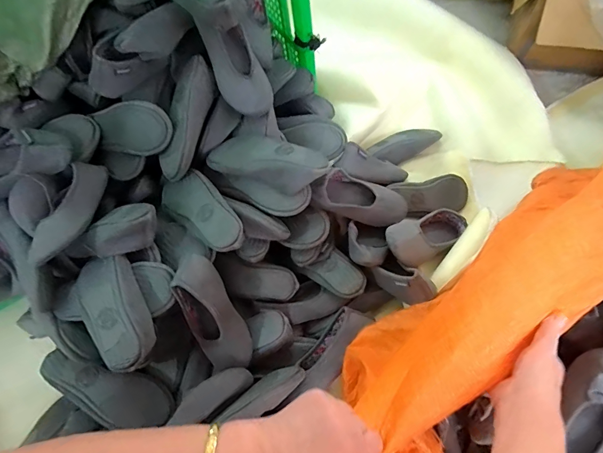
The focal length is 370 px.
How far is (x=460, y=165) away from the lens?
90.3 cm

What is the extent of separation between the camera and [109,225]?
639 millimetres

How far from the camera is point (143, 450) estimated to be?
0.31m

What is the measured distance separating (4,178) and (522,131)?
112.0 centimetres

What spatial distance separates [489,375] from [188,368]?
55.3 cm

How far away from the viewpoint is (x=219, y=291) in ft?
2.09

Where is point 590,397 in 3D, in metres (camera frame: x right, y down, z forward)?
(0.416, 0.245, 0.494)

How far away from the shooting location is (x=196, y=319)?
2.196ft

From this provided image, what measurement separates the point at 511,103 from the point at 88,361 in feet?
3.58

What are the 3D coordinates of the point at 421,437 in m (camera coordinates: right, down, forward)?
(0.187, 0.326, 0.549)

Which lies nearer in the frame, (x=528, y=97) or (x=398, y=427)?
(x=398, y=427)

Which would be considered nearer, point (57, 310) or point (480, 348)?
point (480, 348)

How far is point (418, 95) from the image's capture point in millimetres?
1002

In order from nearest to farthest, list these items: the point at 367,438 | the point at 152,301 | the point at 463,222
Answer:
the point at 367,438, the point at 152,301, the point at 463,222

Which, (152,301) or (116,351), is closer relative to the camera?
(116,351)

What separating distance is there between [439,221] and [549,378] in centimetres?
51.7

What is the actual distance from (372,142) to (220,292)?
2.034ft

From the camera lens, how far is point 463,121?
0.96m

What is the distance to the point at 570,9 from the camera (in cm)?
86.1

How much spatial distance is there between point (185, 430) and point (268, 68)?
0.68 m

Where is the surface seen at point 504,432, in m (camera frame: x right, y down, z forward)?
(0.193, 0.196, 0.332)

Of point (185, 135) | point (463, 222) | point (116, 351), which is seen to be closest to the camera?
point (116, 351)

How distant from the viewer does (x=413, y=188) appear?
830 mm
